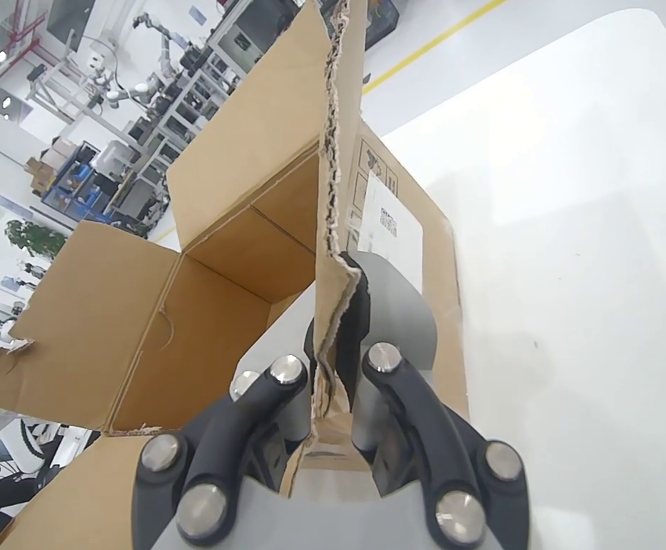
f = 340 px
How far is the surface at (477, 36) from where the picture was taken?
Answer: I'd estimate 160.5 centimetres.
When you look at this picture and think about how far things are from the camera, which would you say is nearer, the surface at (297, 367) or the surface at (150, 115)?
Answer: The nearer one is the surface at (297, 367).
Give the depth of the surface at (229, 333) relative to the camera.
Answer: 46.0 centimetres, roughly.
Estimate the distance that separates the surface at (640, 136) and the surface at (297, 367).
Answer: Around 33.7 centimetres.
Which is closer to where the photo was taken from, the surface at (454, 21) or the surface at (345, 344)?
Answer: The surface at (345, 344) is nearer the lens.
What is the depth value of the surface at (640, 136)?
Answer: Roughly 25.5 centimetres.
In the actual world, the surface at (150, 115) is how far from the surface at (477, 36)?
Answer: Roughly 423.6 centimetres.
